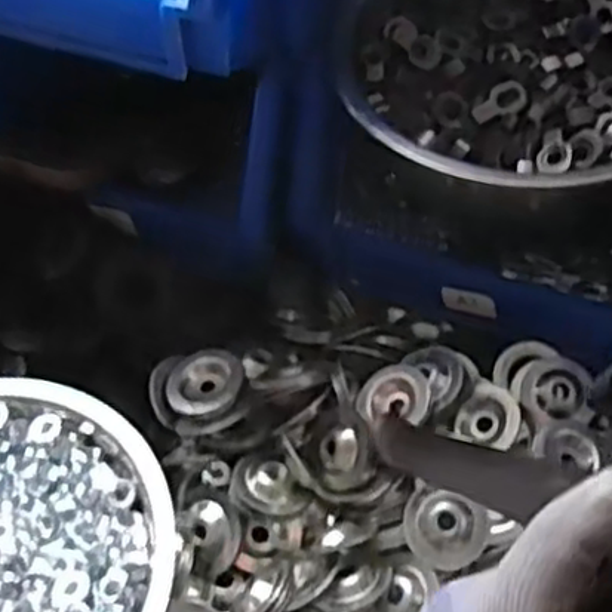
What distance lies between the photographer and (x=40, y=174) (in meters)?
0.550

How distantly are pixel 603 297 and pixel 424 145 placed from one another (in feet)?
0.422

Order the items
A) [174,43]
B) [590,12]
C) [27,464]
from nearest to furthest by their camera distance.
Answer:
[174,43] → [27,464] → [590,12]

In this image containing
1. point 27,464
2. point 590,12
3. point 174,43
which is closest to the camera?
point 174,43

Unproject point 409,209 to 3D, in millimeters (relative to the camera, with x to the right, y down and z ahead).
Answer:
(62, -58, 553)

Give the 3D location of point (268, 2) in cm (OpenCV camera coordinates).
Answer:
(-1.8, -14.8, 44.9)

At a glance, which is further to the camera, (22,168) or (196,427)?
(22,168)

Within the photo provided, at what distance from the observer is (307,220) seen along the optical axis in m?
0.513

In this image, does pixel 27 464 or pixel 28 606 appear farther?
pixel 27 464

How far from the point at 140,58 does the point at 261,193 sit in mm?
101

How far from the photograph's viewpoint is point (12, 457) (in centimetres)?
45.7

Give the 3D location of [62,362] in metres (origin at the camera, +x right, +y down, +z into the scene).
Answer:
(-0.129, 0.028, 0.524)

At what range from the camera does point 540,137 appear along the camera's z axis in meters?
0.444

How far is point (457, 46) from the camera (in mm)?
500

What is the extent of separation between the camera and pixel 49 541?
0.431 m

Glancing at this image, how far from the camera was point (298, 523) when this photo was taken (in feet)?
1.561

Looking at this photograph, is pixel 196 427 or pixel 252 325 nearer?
pixel 196 427

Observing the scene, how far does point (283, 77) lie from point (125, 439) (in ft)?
0.632

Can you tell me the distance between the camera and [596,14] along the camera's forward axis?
51.1 centimetres

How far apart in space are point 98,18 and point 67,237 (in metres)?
0.152

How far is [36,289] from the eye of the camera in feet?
1.752

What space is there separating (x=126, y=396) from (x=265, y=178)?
13.6 cm

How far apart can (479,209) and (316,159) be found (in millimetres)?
105
